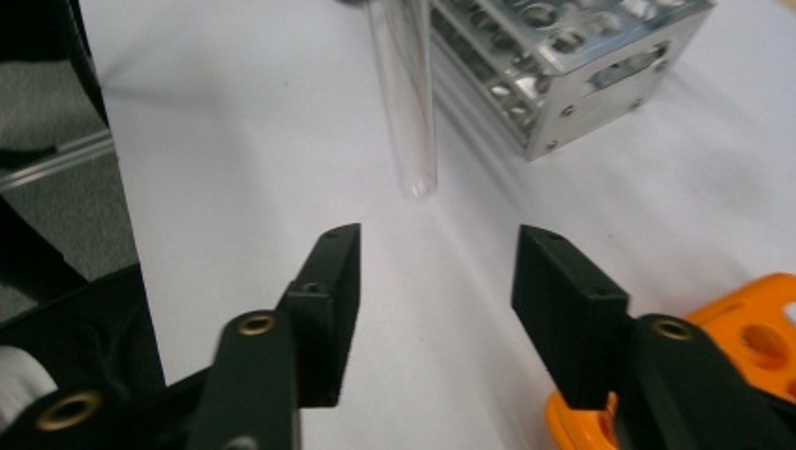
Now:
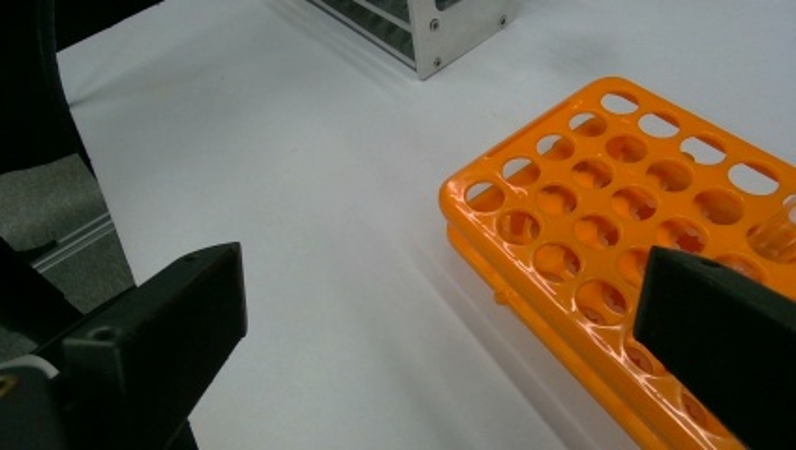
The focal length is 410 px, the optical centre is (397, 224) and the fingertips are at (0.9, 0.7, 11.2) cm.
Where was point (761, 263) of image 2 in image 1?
out of view
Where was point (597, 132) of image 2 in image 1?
[776, 358]
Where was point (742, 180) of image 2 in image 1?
out of view
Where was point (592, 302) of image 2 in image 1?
out of view
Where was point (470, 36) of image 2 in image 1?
[596, 120]
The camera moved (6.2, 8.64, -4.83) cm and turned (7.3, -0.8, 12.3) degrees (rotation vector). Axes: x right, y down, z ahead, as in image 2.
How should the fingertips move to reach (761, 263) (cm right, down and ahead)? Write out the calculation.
Match in image 1: out of view, so can't triangulate
Depth ~ 15.2 cm
Right of the camera = (x - centre x) * depth / focal length = (761 - 397) * 15.2 / 410 = 13.5 cm
Down from the camera = (y - centre y) * depth / focal length = (263 - 224) * 15.2 / 410 = 1.4 cm
From the fingertips = (right, down, depth) - fingertips = (13.5, 1.4, 15.2) - (0.9, 0.7, 11.2) = (12.6, 0.7, 4.0) cm
Would the fingertips close on that exact spot? no
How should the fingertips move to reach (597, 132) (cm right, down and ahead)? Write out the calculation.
Match in image 1: (776, 358)
Lens distortion: small
Without the rotation = (776, 358) rotated by (-7.3, 0.8, -12.3) degrees = (828, 329)
Shift in x = 828 - 597 = 231 px
Pixels from centre = 828 - 397 = 431 px
Depth = (focal length * move right - pixels from centre * move ahead) / shift = (410 * 6.2 - 431 * (-4.83)) / 231 = (2542 - (-2081.73)) / 231 = 4623.73 / 231 = 20.0 cm
Right of the camera ~ 9.9 cm
Down from the camera ~ -4.6 cm
From the fingertips = (right, down, depth) - fingertips = (9.9, -4.6, 20.0) - (0.9, 0.7, 11.2) = (9.0, -5.3, 8.8) cm
Would the fingertips close on that exact spot? no
